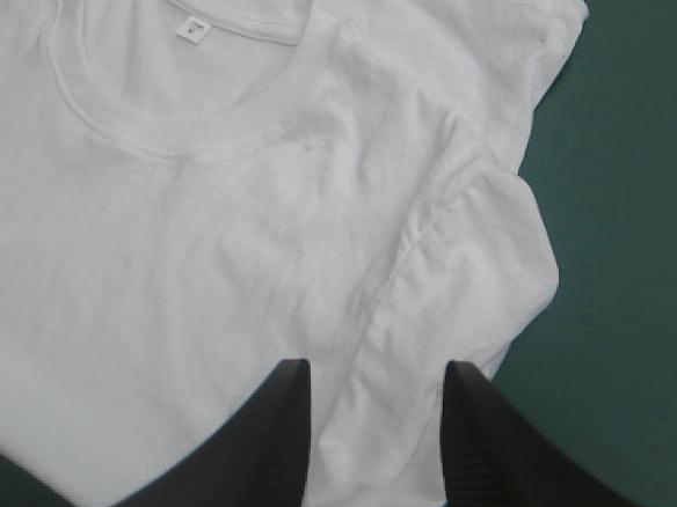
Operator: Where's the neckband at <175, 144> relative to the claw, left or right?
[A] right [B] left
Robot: [B] left
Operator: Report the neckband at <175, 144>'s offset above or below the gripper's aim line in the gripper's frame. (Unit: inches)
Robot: Up 0.7 inches
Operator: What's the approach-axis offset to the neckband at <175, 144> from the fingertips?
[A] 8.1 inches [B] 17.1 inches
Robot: [A] 8.1 inches
